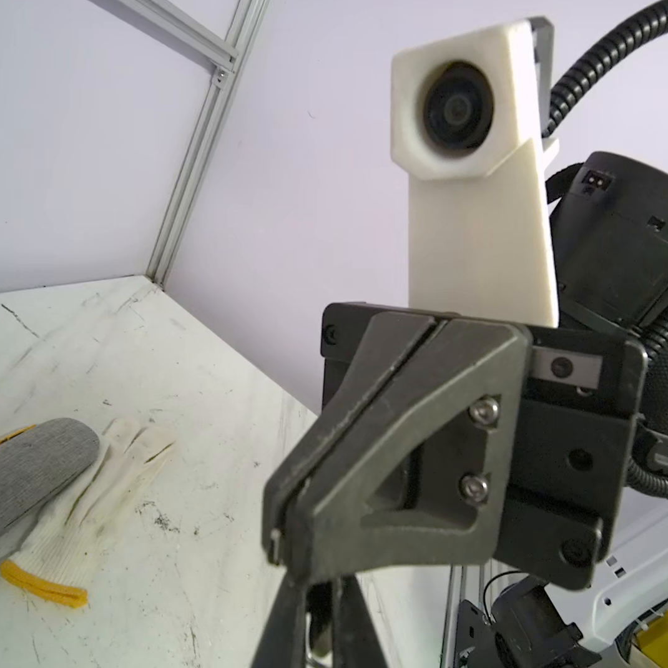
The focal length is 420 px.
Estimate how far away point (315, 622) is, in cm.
9.2
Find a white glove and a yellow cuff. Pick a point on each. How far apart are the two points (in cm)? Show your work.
White glove: at (81, 520), depth ≈ 37.8 cm
Yellow cuff: at (68, 595), depth ≈ 33.7 cm
Difference across the image ≈ 4.3 cm
Depth difference = 37.8 - 33.7 = 4.1 cm
Distance = √(difference across the image² + depth difference²) = √(4.3² + 4.1²) = 5.9 cm
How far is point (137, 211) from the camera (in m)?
0.731
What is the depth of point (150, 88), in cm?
61.3
